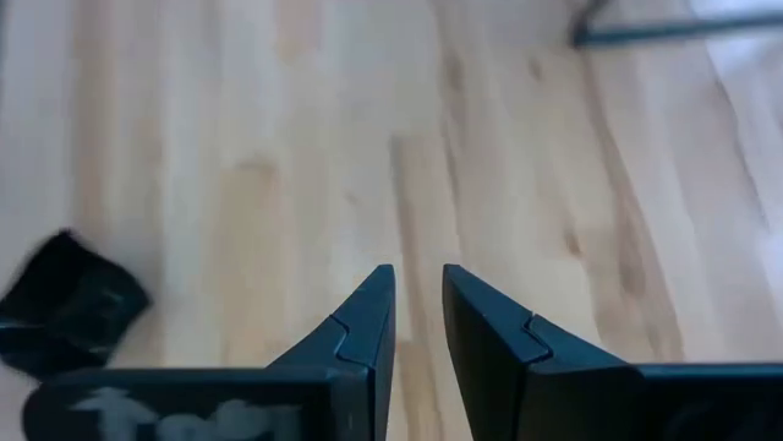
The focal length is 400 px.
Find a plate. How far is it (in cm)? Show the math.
Pixel: (67, 320)
Edges: (25, 371), (105, 258)
Span in the image = sqrt((105 - 25)^2 + (371 - 258)^2) = 138 px
Actual span: about 8.8 cm
Distance = focal length * actual span / span in the image = 400 * 8.8 / 138 = 25.5 cm
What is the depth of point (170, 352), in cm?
27.9
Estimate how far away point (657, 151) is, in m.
0.308
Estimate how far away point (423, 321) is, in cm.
28.3
